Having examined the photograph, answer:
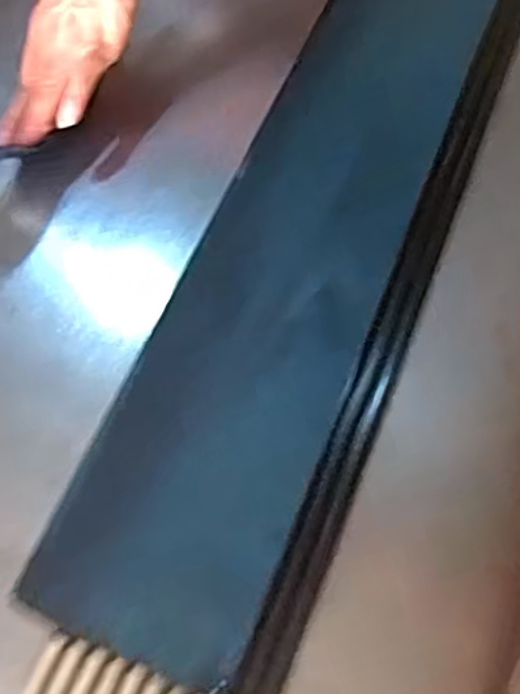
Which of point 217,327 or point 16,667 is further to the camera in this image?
point 217,327

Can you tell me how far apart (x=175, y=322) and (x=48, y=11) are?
0.248 metres

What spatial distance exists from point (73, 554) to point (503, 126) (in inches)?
17.48

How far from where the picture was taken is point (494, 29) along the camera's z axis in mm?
607

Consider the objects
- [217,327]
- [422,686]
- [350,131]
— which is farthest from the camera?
[350,131]

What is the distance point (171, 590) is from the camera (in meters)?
0.497

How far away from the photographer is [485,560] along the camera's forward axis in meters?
0.496

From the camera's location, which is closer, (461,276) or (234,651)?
(234,651)

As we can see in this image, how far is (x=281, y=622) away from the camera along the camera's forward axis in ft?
1.605

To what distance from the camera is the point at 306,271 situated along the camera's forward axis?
0.553 metres

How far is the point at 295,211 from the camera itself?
0.571m

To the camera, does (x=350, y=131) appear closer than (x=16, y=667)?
No

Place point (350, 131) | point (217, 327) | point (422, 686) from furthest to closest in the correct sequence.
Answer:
point (350, 131) > point (217, 327) > point (422, 686)

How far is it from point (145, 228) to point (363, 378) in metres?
0.200

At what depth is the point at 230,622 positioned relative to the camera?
48.8 centimetres

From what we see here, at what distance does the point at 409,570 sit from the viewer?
1.637ft

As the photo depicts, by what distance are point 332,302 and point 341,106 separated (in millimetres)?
182

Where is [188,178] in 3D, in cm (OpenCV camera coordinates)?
(-5.5, -13.2, 60.1)

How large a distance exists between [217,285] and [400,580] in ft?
0.776

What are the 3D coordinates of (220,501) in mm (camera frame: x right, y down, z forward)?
(-26, 102, 515)

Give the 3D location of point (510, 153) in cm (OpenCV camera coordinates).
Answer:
(19.5, -15.1, 58.6)

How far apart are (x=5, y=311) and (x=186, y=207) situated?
15.5cm

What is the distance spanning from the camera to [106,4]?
0.565m
